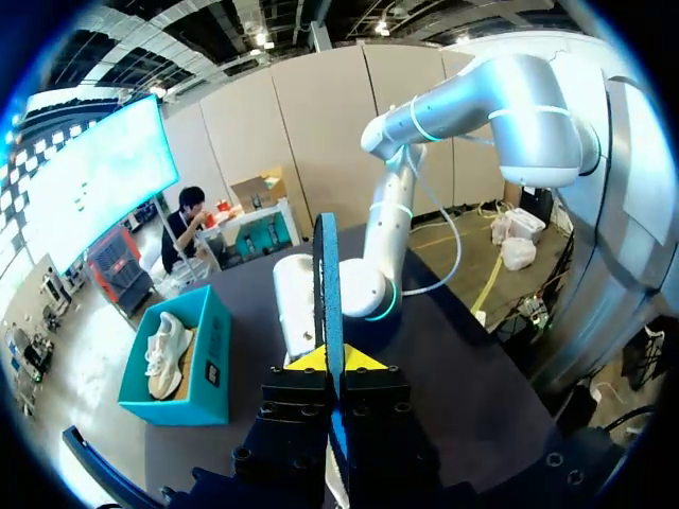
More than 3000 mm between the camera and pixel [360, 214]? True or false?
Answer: False.
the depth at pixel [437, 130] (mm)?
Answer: About 313 mm.
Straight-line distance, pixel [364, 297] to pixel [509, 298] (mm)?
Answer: About 1562 mm.
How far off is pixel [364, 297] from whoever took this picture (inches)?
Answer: About 14.0 in.
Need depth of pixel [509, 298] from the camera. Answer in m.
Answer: About 1.287 m.
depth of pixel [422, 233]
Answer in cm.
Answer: About 218.0 cm.
